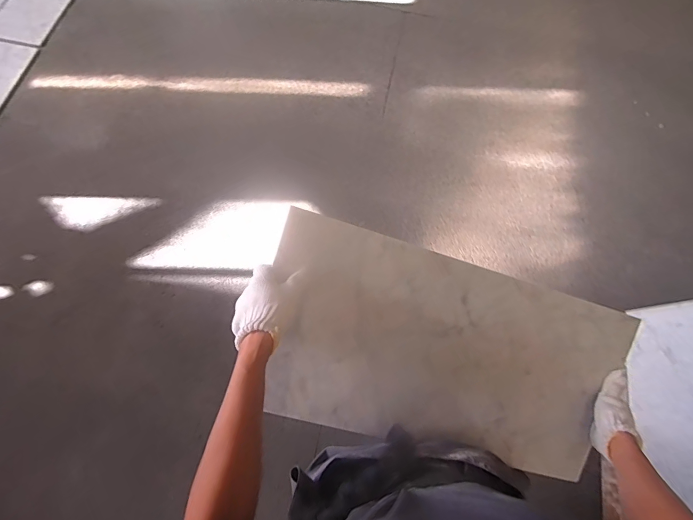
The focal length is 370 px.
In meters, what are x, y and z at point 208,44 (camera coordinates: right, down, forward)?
(-0.785, -1.223, 2.125)

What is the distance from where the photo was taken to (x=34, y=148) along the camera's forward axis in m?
1.635

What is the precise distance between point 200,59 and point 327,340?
7.111 ft

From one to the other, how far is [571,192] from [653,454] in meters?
1.023

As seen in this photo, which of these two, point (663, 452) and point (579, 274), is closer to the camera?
point (663, 452)

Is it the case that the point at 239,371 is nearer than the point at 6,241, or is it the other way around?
the point at 239,371

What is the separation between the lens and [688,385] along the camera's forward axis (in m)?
1.061

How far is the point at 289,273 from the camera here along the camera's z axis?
1.686 feet

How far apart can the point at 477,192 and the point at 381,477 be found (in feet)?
5.206

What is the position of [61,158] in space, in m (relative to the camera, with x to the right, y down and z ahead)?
(-1.238, -0.440, 1.624)

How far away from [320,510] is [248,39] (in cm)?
241.6

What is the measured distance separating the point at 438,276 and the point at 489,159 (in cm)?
135.5

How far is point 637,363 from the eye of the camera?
1.175 metres

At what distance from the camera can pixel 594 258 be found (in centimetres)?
157.7

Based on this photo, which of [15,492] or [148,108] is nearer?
[15,492]

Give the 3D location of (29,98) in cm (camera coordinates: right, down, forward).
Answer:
(-147.8, -75.1, 174.4)

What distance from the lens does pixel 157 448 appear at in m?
1.384

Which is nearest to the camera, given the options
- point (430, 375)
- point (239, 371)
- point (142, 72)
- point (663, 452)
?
point (239, 371)

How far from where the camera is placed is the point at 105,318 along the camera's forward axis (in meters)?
1.441

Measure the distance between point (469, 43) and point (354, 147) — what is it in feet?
2.458

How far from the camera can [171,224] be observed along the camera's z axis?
155.3 cm

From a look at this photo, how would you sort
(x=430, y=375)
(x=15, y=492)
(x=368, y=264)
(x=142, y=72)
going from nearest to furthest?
1. (x=368, y=264)
2. (x=430, y=375)
3. (x=15, y=492)
4. (x=142, y=72)

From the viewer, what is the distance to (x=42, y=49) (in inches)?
72.91
